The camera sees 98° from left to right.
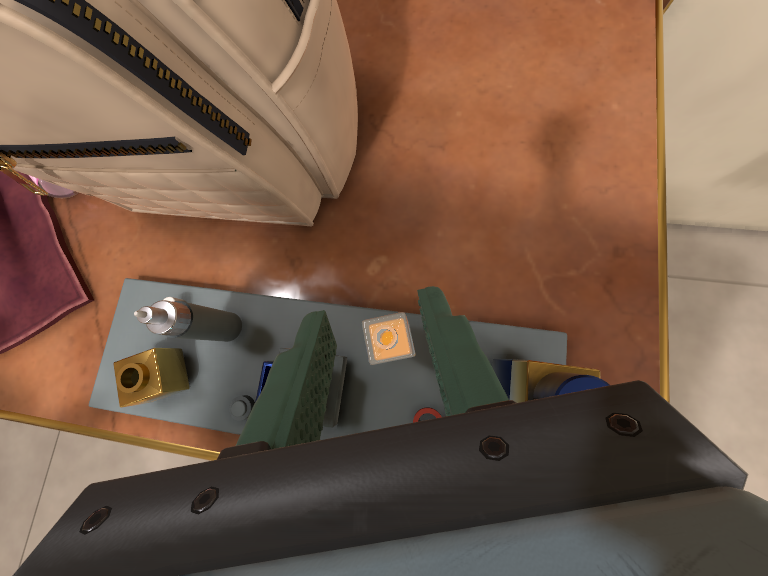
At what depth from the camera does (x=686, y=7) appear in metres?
0.44

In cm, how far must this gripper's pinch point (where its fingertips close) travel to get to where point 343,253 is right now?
14.7

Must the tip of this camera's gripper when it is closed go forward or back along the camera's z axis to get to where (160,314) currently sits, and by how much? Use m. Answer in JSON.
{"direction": "forward", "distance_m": 0.045}

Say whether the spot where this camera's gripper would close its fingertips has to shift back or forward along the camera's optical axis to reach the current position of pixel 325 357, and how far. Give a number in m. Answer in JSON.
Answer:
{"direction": "back", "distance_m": 0.019}

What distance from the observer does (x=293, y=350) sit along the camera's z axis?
12.1 cm

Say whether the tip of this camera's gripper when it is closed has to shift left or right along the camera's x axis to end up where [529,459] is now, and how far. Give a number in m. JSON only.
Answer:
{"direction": "right", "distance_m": 0.026}

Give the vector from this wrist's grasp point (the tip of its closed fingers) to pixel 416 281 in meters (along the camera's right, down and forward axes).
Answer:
(0.031, -0.019, 0.125)

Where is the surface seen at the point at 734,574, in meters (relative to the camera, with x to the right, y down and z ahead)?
(0.036, 0.030, 0.035)

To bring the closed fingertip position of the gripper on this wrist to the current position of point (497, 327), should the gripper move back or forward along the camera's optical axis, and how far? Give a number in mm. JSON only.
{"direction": "forward", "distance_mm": 99}

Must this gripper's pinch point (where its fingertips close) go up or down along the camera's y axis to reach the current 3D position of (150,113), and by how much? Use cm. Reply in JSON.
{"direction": "up", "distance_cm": 8.9}

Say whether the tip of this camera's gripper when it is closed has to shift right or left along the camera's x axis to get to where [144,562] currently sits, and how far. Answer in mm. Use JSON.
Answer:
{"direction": "left", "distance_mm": 33}

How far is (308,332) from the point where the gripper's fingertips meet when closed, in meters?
0.03

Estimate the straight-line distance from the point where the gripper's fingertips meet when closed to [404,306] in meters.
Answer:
0.12

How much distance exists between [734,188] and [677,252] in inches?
9.39

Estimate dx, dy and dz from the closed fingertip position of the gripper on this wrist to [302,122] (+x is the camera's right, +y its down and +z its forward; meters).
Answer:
(-0.046, -0.114, 0.051)

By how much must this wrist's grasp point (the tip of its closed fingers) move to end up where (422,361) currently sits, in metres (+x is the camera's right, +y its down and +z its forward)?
(0.033, 0.042, 0.100)

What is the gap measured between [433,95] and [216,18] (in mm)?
216

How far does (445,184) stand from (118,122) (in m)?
0.22

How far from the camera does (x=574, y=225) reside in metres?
0.27

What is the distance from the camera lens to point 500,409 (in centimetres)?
6.1
